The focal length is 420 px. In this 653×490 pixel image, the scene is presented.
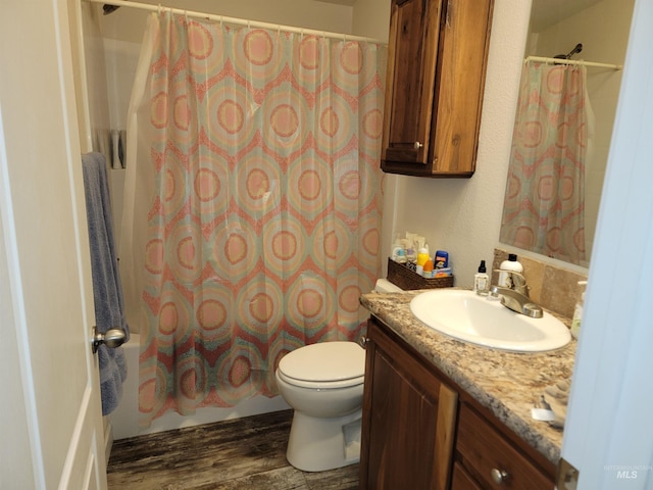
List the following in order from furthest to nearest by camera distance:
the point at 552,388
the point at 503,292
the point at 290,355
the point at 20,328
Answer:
1. the point at 290,355
2. the point at 503,292
3. the point at 552,388
4. the point at 20,328

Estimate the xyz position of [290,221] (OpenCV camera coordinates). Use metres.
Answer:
(-0.19, -0.12, 2.14)

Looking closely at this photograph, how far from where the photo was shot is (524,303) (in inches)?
47.9

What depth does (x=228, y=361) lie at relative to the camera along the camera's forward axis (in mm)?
2201

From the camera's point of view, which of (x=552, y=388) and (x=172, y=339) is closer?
(x=552, y=388)

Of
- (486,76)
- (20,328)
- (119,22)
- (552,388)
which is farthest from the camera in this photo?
(119,22)

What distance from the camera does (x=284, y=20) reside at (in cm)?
260

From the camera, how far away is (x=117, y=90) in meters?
2.37

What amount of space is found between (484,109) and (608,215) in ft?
4.13

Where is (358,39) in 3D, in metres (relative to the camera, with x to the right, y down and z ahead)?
(0.16, -1.02, 2.07)

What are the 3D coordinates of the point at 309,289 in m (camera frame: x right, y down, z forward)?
(-0.09, 0.24, 2.24)

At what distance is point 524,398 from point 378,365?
0.62 m

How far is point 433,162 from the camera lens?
5.04ft

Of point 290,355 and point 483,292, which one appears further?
point 290,355

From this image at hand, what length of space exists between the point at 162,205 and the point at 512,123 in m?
1.50

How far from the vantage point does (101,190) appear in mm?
1393

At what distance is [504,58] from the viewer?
1456 mm

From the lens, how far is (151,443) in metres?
2.04

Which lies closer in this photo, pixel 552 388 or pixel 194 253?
pixel 552 388

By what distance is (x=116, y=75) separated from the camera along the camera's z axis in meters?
2.36

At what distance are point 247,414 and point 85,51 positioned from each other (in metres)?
1.94

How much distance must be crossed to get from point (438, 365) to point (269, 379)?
4.91 ft

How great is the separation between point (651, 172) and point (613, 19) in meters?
1.01
